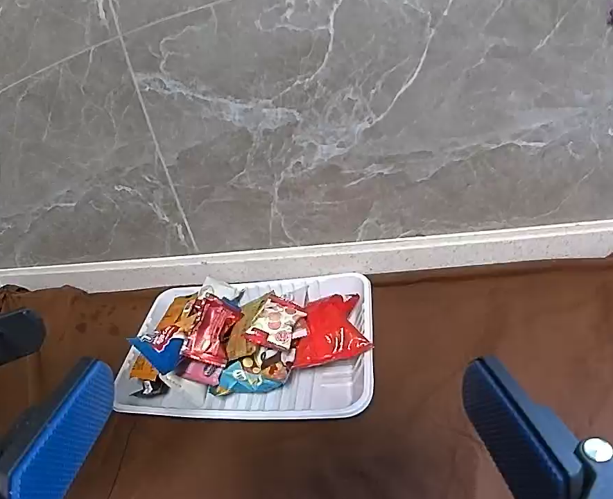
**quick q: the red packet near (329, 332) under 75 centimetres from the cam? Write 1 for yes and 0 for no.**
1

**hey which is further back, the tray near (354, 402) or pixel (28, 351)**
the tray near (354, 402)

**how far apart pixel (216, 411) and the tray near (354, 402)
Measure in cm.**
14 centimetres

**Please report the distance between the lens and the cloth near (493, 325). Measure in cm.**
43 centimetres

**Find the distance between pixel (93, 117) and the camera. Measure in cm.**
46 centimetres

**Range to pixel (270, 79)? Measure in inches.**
16 inches

